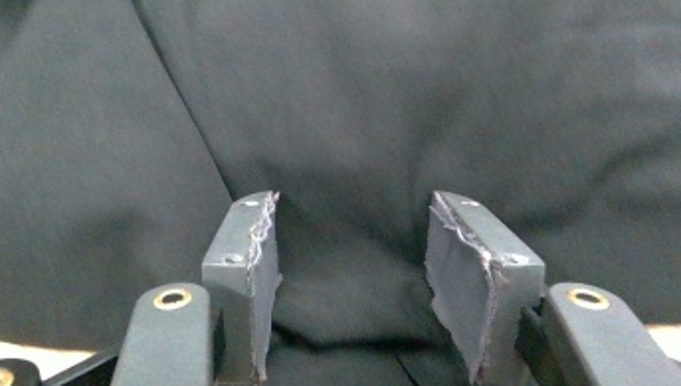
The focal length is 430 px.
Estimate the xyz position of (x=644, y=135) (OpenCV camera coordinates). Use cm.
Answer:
(7.3, -1.4, 10.8)

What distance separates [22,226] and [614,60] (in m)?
0.155

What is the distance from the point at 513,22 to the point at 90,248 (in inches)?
4.86

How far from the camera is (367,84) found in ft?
0.364

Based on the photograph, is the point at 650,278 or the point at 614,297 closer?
the point at 614,297

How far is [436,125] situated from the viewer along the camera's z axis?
0.373 feet

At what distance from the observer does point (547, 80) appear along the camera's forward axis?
0.366ft

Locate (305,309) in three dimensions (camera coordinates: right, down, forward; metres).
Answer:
(-0.009, 0.029, 0.104)

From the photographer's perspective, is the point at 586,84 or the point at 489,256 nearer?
the point at 489,256

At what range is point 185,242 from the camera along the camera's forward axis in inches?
4.34

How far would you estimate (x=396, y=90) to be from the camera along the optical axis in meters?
0.111

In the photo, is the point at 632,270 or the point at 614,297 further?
the point at 632,270

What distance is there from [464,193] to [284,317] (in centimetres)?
5.7

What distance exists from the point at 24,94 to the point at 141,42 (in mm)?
36

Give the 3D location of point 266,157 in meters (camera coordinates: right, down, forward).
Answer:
(-0.020, -0.009, 0.114)

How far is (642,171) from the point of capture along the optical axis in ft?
0.362

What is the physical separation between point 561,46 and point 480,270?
6.9 cm

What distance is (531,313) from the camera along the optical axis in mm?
71

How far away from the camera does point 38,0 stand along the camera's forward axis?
135 millimetres

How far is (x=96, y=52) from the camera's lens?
0.126m

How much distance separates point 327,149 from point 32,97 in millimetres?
87
